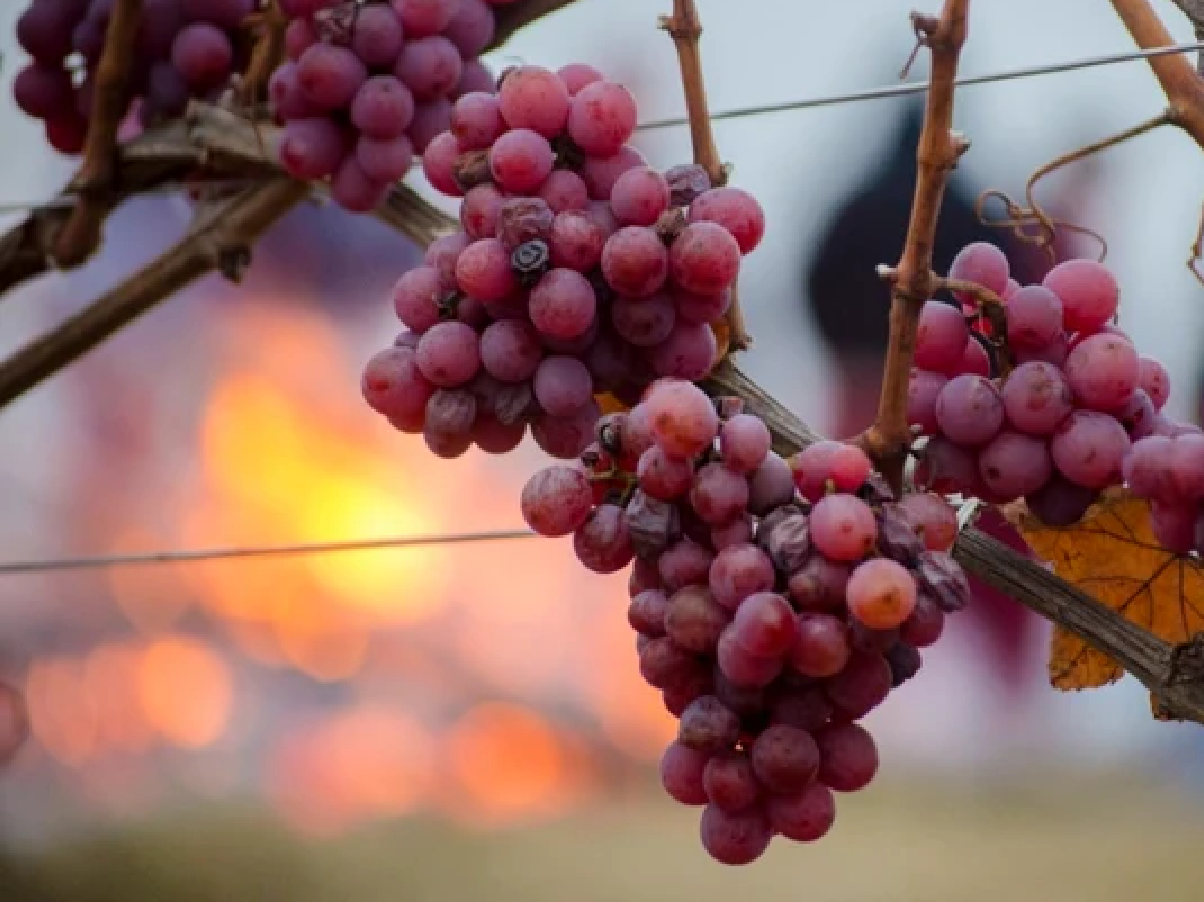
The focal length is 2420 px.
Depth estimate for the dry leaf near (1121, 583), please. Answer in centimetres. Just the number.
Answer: 63.9
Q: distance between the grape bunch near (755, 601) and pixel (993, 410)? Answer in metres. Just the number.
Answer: 0.076
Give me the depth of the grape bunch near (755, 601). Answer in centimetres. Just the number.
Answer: 54.0
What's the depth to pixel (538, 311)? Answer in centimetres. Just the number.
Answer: 58.0
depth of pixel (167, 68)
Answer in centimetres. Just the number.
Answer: 79.3
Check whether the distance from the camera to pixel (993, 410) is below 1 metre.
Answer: yes
